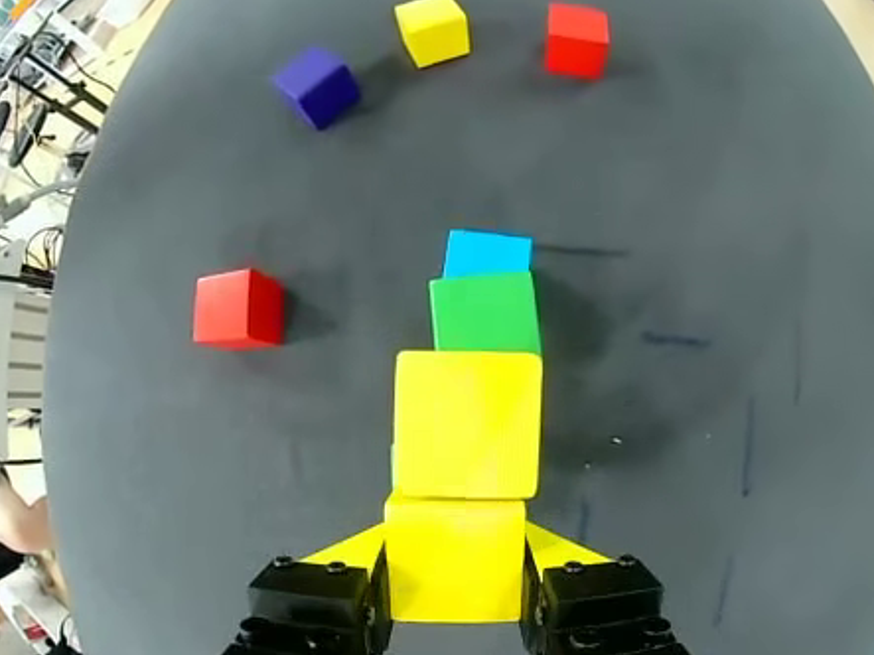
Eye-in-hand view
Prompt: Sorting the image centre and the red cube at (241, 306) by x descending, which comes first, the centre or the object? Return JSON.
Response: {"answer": "the centre"}

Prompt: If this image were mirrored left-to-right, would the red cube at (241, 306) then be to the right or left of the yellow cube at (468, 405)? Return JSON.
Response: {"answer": "right"}

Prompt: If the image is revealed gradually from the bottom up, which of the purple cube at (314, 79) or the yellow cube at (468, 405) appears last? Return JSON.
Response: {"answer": "the purple cube"}

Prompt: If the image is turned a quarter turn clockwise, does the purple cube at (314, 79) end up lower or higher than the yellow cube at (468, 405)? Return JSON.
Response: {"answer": "higher"}

